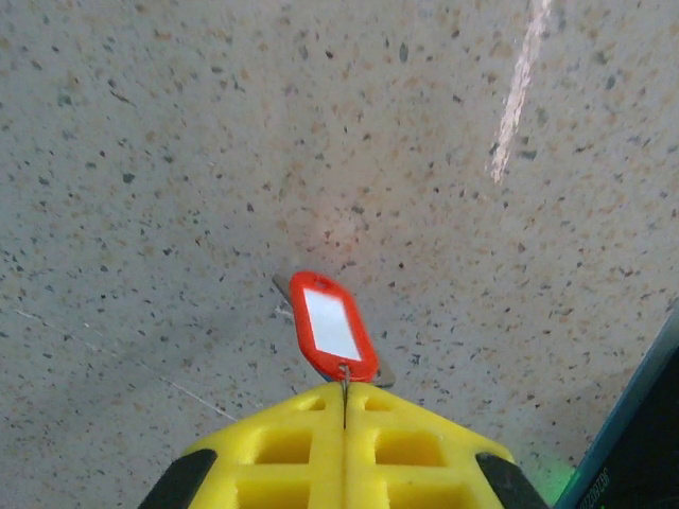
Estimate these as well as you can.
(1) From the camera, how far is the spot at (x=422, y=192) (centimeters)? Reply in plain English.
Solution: From the viewpoint of this photo, the spot at (x=422, y=192) is 13.0 centimeters away.
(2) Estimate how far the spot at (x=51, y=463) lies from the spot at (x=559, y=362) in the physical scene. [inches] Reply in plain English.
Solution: The segment joining the spot at (x=559, y=362) and the spot at (x=51, y=463) has a length of 9.8 inches.
